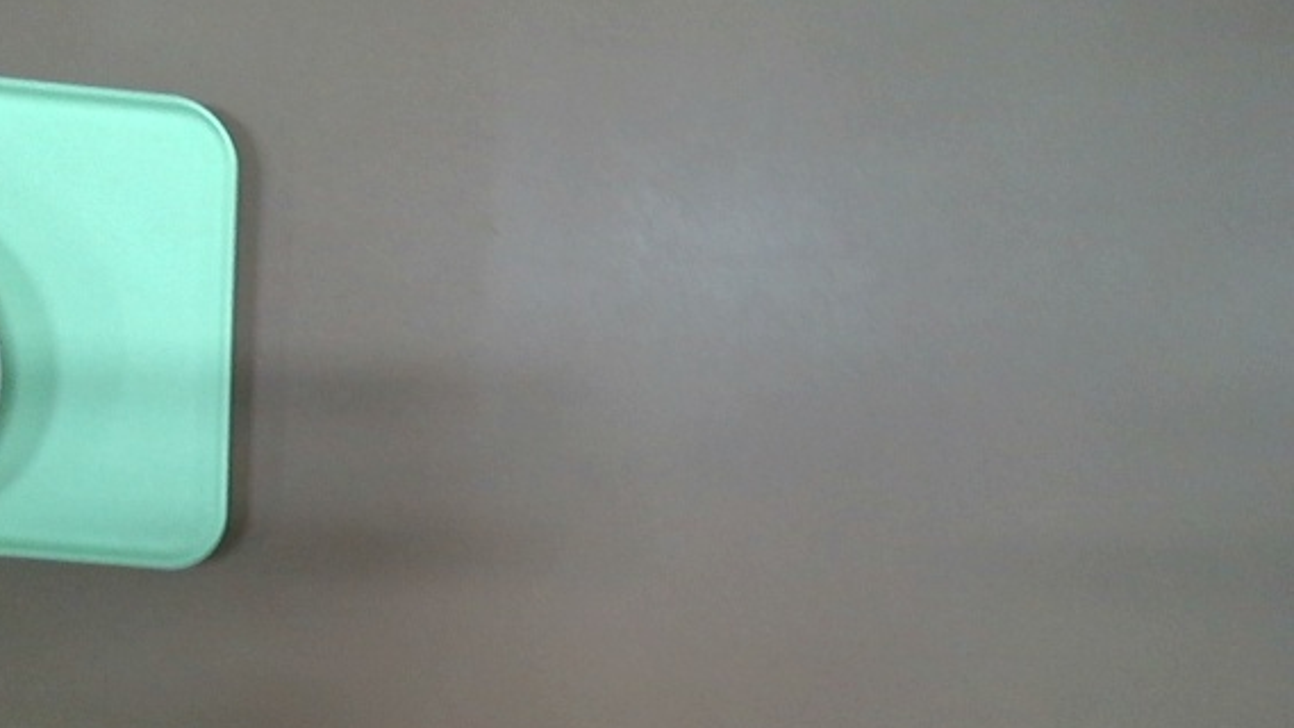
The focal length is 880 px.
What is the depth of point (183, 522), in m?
0.521
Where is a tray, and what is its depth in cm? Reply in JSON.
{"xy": [83, 201], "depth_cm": 48.9}
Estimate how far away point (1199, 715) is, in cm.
57.0
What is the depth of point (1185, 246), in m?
0.517
